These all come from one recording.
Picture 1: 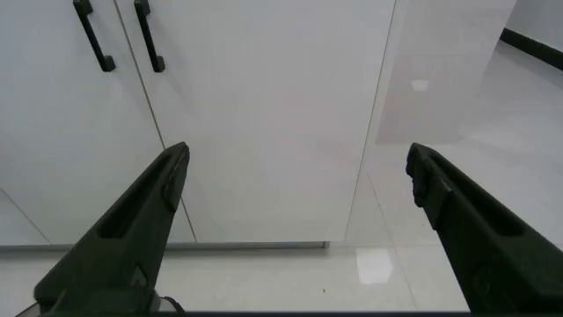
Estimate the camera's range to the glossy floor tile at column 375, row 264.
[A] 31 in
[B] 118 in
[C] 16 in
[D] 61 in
A

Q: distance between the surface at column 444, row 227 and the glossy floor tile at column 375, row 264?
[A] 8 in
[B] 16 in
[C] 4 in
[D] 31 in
D

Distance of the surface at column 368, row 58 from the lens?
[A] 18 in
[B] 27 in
A

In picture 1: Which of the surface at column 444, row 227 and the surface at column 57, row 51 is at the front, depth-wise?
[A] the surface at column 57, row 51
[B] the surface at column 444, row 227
B

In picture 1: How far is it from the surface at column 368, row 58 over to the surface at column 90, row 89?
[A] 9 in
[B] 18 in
B

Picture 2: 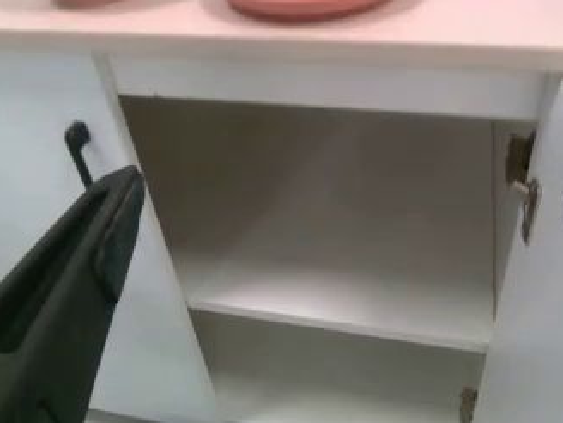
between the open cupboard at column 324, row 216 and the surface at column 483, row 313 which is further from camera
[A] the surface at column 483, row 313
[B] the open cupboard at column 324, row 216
B

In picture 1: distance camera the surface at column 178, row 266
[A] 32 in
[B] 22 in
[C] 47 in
A

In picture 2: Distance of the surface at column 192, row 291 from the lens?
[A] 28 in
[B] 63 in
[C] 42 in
A

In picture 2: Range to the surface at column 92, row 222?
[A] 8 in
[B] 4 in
B

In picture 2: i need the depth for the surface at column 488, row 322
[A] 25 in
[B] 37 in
A

